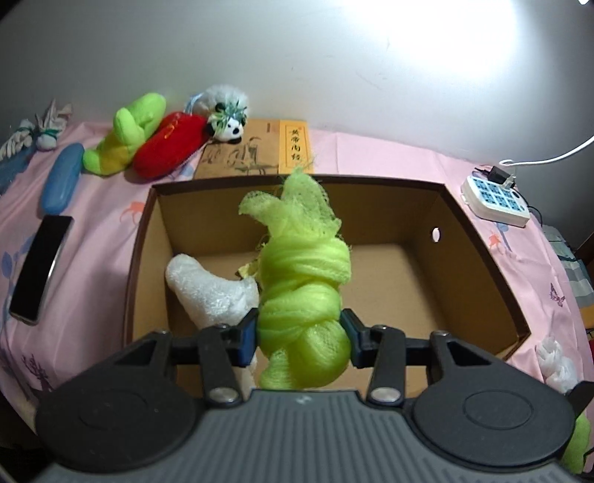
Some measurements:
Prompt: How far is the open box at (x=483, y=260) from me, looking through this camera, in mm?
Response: 249 mm

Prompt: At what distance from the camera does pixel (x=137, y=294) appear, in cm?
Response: 16.8 cm

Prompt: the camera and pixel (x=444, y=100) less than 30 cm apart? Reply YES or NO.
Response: NO

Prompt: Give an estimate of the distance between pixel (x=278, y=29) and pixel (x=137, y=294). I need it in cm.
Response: 46.2 cm

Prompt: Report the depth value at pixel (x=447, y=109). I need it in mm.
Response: 493 mm

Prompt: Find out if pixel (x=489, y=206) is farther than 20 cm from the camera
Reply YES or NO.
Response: YES

